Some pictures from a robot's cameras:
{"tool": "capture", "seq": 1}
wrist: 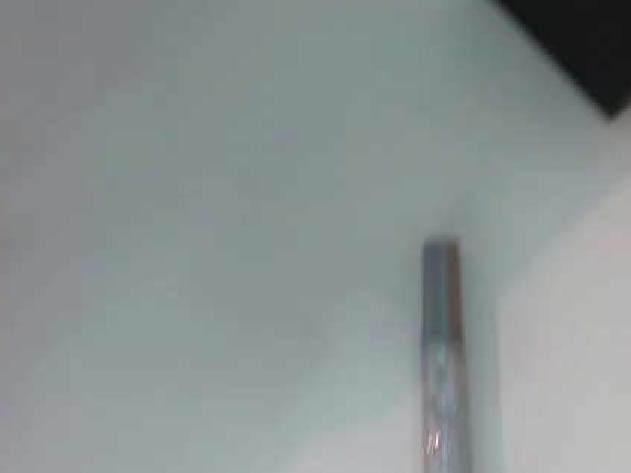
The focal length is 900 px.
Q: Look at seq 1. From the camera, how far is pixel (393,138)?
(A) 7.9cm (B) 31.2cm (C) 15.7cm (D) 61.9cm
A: B
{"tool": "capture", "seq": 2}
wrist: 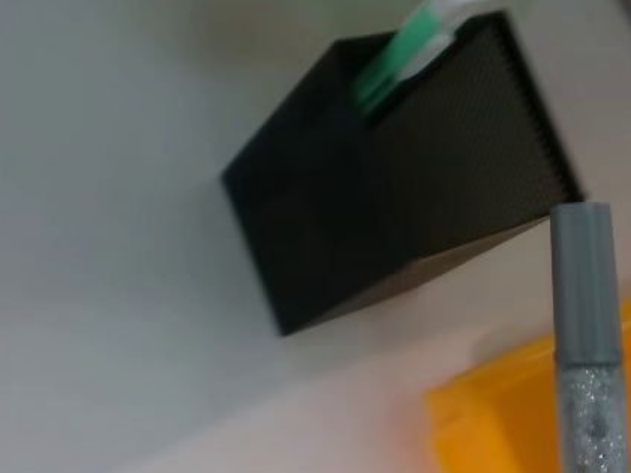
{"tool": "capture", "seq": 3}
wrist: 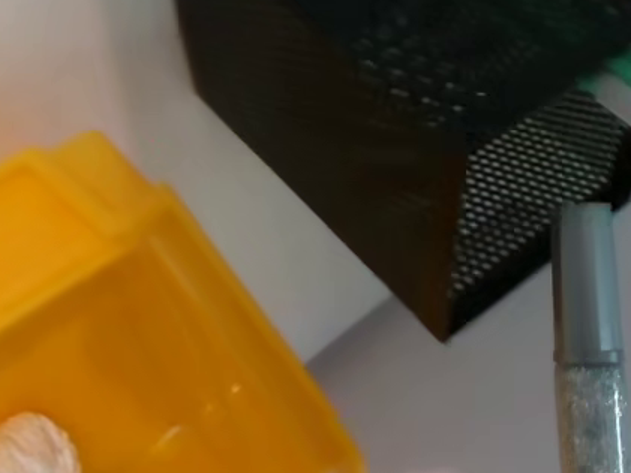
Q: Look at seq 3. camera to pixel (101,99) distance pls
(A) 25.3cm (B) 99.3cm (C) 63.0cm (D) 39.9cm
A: A
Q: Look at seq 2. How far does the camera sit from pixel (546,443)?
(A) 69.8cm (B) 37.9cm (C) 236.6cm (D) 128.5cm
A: B
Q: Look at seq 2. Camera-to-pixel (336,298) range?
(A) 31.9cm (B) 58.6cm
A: A
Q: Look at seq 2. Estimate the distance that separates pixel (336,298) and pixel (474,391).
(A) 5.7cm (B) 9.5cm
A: A
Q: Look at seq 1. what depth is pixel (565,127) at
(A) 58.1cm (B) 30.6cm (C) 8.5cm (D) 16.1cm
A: B
